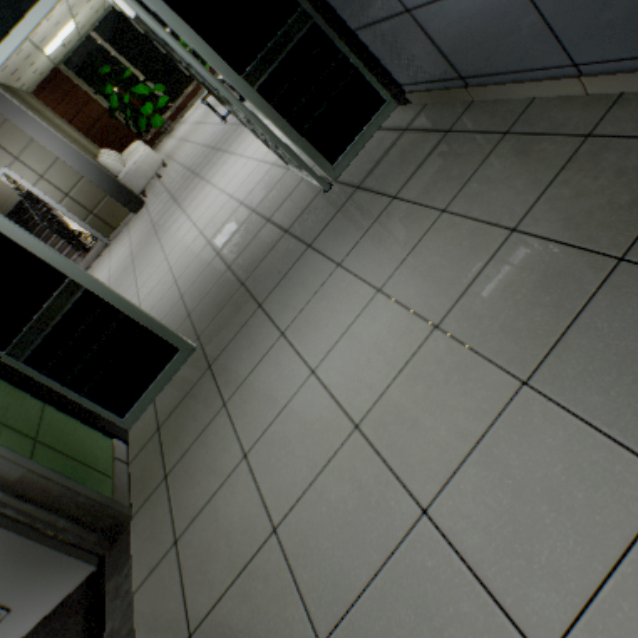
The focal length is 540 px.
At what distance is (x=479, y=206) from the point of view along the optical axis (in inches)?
93.2

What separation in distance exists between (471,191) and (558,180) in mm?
460

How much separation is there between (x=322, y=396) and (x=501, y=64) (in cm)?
182

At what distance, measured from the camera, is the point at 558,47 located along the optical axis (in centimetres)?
213

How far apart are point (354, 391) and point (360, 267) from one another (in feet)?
2.57

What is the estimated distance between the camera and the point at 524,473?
156 cm

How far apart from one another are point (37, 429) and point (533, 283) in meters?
2.77

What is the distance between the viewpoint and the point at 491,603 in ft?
4.75

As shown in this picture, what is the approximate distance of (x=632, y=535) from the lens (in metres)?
1.29

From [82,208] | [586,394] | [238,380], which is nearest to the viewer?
[586,394]

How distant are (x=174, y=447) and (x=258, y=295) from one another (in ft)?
3.47

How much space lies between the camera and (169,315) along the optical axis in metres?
4.74

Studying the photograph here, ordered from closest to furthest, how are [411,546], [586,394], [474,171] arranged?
[586,394]
[411,546]
[474,171]

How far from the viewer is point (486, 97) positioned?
284 cm

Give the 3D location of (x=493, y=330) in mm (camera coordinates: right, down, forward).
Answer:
(617, 28, 1919)

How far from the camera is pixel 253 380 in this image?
2.98 metres

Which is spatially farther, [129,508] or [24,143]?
[24,143]

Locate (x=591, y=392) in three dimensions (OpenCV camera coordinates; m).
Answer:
(0.76, 0.19, 1.53)

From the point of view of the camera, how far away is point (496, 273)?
6.76 ft

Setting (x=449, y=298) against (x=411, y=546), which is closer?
(x=411, y=546)

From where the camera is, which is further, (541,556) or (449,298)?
(449,298)

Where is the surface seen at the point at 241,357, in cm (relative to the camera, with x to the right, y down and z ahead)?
(-46, 20, 325)

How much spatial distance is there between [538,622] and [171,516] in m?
1.93
